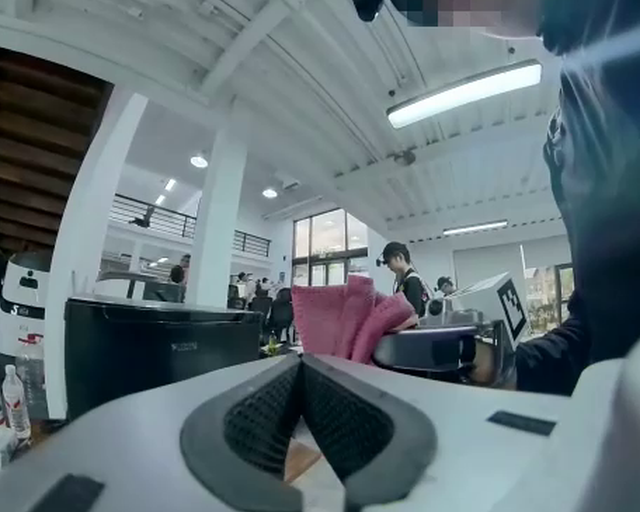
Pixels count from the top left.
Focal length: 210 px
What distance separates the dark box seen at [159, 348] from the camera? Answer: 12 in
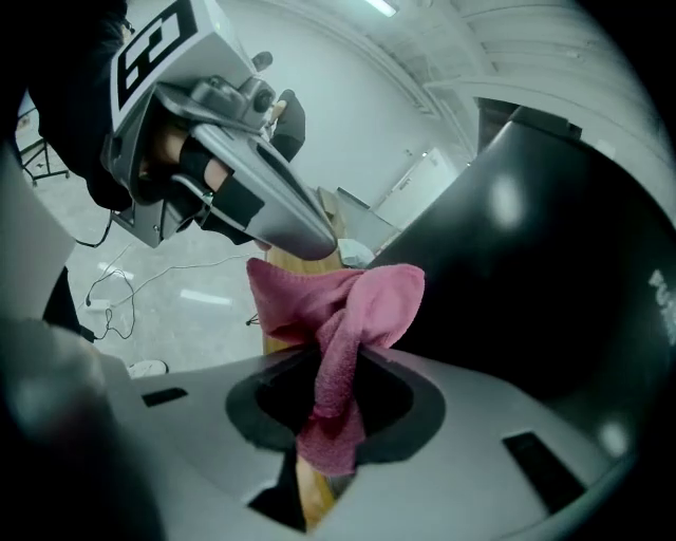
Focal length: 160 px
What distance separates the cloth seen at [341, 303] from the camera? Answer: 4 in
